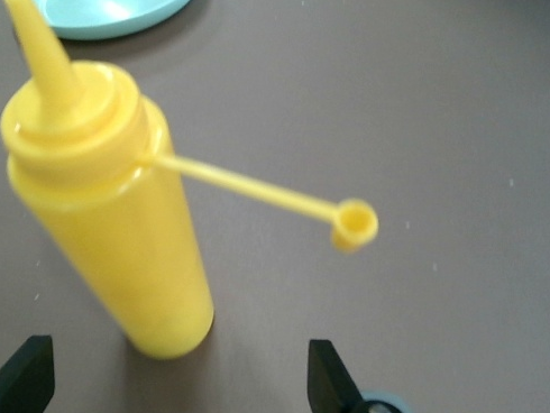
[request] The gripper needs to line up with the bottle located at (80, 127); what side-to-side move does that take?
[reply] left by 0.022 m
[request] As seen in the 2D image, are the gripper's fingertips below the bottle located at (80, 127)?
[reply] yes
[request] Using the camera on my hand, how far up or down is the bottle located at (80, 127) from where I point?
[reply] up by 0.081 m
